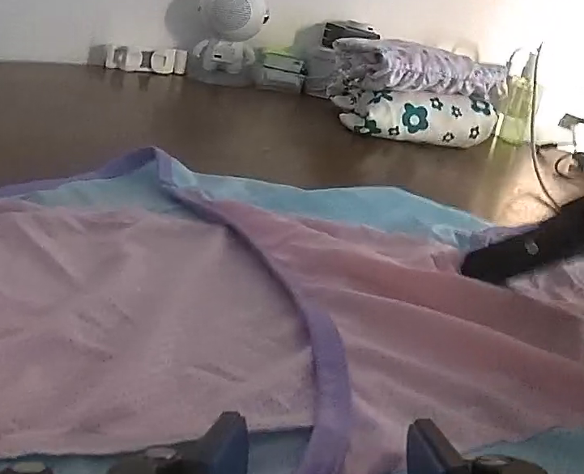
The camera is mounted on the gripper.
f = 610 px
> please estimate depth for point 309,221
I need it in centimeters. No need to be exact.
Point 309,221 sits about 32 cm away.
